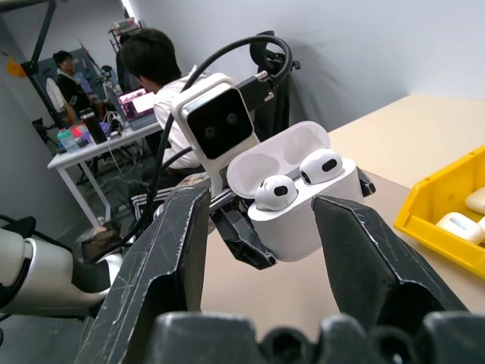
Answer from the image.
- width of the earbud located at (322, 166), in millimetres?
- 21 millimetres
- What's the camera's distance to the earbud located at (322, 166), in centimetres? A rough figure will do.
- 14 centimetres, roughly.
